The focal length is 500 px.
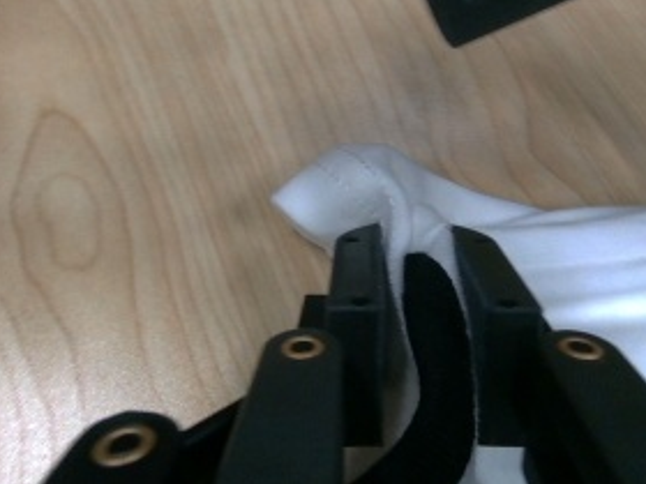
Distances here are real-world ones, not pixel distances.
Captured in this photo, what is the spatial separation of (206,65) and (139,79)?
0.018m

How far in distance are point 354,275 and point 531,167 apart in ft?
0.267

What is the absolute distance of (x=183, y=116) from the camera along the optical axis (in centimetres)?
13.2

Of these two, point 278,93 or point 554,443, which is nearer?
point 554,443

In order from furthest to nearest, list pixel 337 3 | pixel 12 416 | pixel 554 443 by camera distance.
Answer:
pixel 337 3
pixel 12 416
pixel 554 443

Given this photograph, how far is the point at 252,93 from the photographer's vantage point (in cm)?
13.8

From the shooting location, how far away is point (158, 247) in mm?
115

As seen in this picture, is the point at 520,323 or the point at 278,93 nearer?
the point at 520,323

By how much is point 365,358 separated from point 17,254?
82 mm

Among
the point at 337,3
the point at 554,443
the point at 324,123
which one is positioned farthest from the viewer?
the point at 337,3

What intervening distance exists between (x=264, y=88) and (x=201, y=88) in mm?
17

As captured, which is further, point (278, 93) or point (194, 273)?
point (278, 93)

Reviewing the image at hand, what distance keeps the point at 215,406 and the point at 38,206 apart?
61 millimetres

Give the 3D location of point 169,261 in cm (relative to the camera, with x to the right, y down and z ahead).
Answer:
(-3.4, 0.4, 11.4)

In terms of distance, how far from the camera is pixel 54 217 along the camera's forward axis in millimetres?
116

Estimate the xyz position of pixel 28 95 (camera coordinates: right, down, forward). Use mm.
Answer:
(-73, -37, 130)

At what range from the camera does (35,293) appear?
10.8 centimetres

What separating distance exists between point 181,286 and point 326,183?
0.128ft

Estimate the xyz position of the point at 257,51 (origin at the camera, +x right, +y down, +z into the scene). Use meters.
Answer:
(-0.019, -0.055, 0.146)

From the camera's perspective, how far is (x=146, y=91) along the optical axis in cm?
13.5

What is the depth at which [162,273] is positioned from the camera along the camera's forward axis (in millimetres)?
112

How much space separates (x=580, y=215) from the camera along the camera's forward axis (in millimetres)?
116

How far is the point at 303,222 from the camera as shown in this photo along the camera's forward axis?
0.348 feet
